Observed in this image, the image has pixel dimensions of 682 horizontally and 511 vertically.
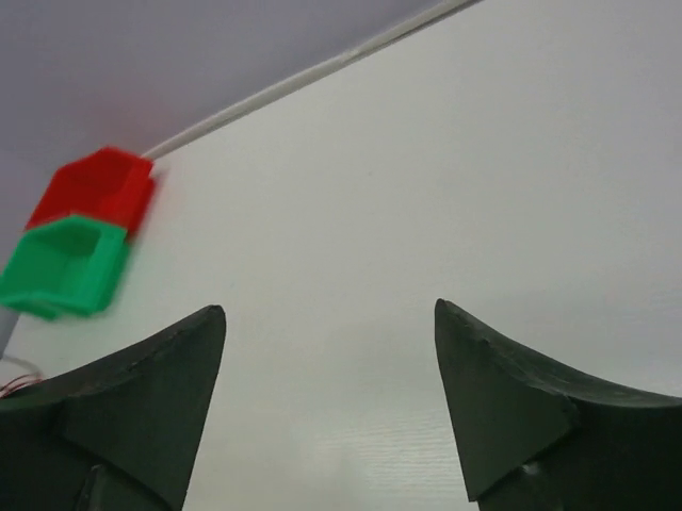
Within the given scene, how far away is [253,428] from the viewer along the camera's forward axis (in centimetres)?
35.8

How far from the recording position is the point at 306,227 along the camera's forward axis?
1.442 ft

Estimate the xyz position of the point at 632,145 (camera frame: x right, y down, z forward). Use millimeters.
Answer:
(210, -82, 302)

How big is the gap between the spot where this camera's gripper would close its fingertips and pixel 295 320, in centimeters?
24.6

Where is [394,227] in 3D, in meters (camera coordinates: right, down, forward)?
(0.047, -0.028, 0.380)

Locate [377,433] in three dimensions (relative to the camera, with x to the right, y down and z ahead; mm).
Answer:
(25, 126, 301)

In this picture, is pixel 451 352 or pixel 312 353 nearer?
pixel 451 352

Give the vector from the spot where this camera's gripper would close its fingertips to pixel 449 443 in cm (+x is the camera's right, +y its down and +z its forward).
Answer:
(7.5, 10.2, 12.5)

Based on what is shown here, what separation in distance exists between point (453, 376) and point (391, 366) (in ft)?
0.663

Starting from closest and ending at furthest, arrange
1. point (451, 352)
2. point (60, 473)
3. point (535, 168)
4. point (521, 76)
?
point (60, 473)
point (451, 352)
point (535, 168)
point (521, 76)

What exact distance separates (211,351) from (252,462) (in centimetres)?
25.5

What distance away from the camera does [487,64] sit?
413 millimetres

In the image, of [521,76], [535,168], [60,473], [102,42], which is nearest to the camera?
[60,473]

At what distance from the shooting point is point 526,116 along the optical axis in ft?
1.183

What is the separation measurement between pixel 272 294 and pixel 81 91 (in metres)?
0.484

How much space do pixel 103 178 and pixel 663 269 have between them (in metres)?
0.739

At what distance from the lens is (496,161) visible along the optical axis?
0.355m

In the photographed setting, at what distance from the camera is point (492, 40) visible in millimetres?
423

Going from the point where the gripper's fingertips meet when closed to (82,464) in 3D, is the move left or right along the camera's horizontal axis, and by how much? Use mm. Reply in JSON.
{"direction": "left", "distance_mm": 37}

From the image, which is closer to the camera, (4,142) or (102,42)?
(102,42)

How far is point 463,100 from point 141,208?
0.470m

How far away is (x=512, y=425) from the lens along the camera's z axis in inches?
3.18

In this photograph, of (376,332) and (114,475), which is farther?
(376,332)

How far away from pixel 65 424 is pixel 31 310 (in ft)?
2.130

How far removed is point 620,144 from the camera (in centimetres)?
30.7

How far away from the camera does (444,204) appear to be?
36.3 cm

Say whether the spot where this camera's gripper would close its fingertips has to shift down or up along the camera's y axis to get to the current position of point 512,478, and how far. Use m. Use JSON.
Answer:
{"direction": "down", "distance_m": 0.023}
